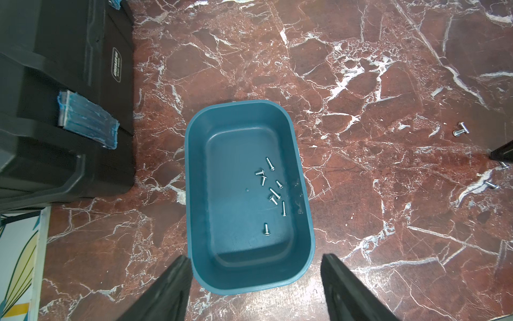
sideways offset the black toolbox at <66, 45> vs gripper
left 23.3 centimetres
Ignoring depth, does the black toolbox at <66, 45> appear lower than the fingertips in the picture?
no
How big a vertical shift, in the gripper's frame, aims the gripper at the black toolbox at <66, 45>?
up 10.7 centimetres
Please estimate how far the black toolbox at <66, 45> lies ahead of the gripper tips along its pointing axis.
about 19.5 centimetres
